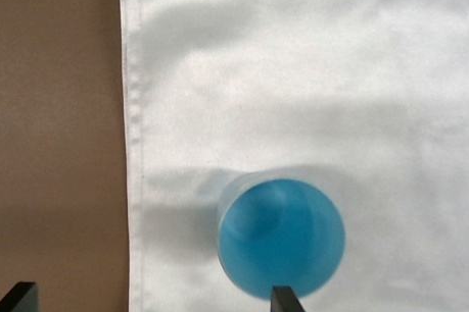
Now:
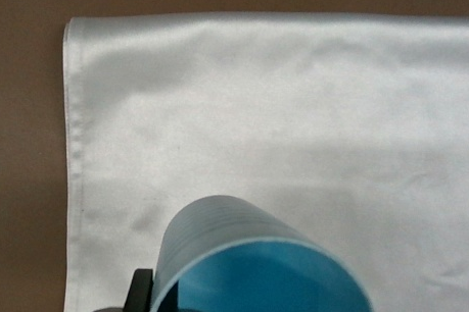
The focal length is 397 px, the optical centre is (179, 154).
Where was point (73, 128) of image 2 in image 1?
[131, 91]
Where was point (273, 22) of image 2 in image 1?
out of view
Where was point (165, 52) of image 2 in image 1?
[225, 5]
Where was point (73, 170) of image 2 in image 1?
[131, 135]
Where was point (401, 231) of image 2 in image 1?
[468, 184]
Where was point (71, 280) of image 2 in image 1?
[134, 249]
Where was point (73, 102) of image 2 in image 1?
[131, 63]
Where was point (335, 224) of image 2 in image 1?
[402, 179]
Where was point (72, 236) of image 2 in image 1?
[133, 203]
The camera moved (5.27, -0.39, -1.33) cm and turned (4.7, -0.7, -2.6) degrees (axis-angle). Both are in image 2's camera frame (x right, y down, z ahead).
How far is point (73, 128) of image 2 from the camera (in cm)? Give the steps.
Same point in image 1: (131, 91)
Lens distortion: small
Without the rotation = (131, 91) rotated by (-4.7, 0.7, 2.6) degrees = (138, 122)
Shift in x = 138 - 73 = 65 px
Pixels from centre = 138 - 179 = -41 px
Depth = (focal length · move right - pixels from centre · move ahead) / shift = (397 · 5.27 - (-41) · (-1.33)) / 65 = (2092.19 - 54.53) / 65 = 2037.66 / 65 = 31.3 cm
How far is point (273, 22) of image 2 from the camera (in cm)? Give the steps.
Same point in image 1: out of view, so can't triangulate
Depth by eye ≈ 31.2 cm
